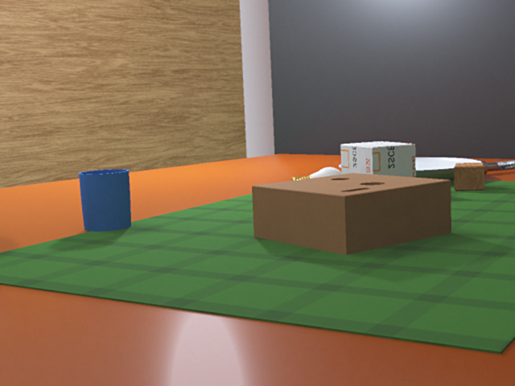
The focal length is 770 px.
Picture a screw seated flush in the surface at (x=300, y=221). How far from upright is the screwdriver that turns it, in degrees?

90

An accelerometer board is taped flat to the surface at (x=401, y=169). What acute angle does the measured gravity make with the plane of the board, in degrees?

0

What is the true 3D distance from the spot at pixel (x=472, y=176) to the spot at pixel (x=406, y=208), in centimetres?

25

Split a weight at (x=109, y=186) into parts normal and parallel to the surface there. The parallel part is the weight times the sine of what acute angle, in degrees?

89

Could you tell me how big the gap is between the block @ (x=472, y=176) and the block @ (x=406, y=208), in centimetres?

18

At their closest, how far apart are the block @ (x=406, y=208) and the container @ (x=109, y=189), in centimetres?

11

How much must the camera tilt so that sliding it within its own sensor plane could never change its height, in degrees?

83

